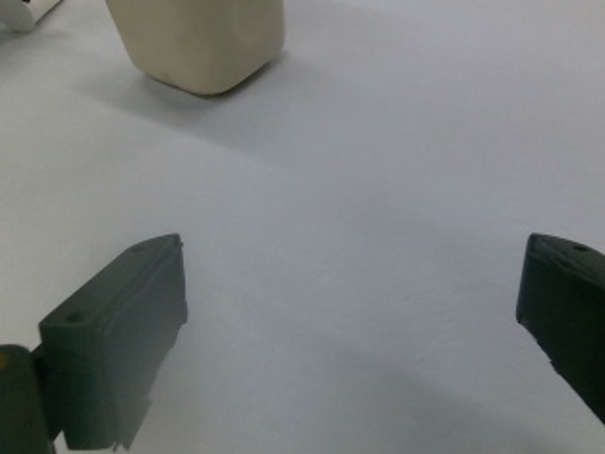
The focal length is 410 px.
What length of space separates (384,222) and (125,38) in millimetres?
187

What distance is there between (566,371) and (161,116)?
8.94 inches

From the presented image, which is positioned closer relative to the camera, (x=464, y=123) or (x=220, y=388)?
(x=220, y=388)

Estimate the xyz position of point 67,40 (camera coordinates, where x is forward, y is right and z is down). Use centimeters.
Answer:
(30.4, -17.3, -13.7)

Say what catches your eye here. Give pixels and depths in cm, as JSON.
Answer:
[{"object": "cup", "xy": [197, 38], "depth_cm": 21.1}]

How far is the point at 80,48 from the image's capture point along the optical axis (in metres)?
0.30

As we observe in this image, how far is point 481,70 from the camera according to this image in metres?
0.25

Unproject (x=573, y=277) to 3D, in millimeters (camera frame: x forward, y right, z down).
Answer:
(77, 53, 10)

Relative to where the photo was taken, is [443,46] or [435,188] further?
[443,46]

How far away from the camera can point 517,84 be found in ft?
0.79

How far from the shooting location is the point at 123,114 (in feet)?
0.79

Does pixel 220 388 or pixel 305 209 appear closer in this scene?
pixel 220 388

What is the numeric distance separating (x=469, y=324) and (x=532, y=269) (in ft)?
0.21

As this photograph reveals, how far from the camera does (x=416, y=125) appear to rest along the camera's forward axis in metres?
0.22

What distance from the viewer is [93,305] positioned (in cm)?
6.7

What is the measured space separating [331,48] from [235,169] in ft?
0.42

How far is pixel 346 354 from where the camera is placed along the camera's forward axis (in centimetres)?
14.3

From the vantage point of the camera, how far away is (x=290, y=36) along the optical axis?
0.954 ft
